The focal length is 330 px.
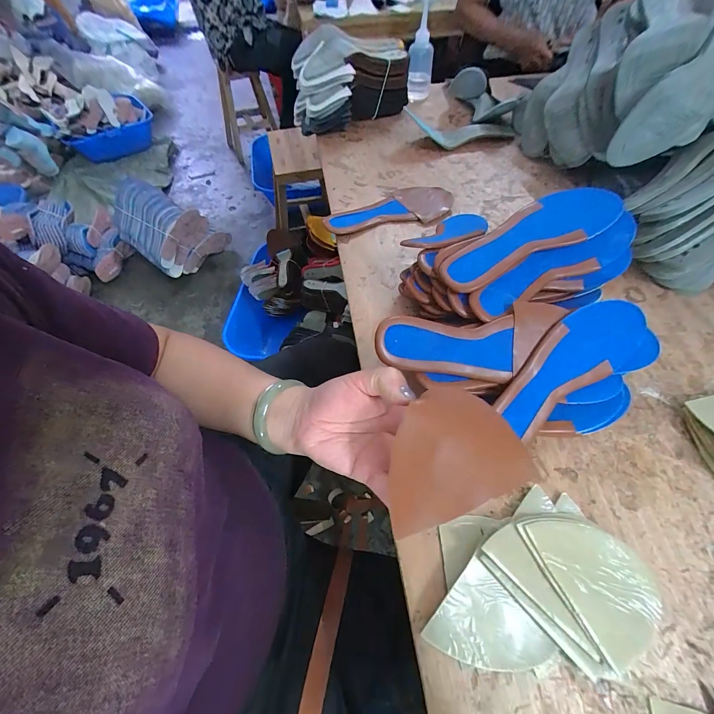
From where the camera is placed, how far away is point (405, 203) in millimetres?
566

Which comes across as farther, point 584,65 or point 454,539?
point 584,65

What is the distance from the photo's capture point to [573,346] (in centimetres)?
34.1

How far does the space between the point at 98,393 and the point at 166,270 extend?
1.350 m

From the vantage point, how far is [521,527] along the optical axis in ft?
0.928

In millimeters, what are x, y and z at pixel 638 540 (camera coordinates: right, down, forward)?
(259, 169, 300)

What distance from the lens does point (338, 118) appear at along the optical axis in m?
0.702

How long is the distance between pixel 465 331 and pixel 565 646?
26.8cm

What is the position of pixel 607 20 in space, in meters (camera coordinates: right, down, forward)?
(0.392, -0.526, 0.507)

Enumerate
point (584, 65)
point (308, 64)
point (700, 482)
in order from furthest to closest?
point (308, 64), point (584, 65), point (700, 482)

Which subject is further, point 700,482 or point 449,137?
point 449,137

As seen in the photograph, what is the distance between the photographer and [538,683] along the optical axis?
25.1cm

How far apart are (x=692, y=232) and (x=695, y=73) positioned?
18.3 centimetres

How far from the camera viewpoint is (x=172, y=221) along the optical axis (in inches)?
52.82

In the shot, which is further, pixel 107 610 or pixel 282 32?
pixel 282 32

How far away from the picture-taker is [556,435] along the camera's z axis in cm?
34.6

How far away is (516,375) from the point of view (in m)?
0.338

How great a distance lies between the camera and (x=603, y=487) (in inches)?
12.82

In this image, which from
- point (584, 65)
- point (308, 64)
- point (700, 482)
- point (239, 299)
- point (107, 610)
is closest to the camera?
point (107, 610)

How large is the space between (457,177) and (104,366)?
64.6cm

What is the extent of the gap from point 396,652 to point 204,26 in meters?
2.683

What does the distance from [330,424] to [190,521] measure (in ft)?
0.374

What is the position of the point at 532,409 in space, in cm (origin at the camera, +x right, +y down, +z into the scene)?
(18.1, 5.4, 33.6)
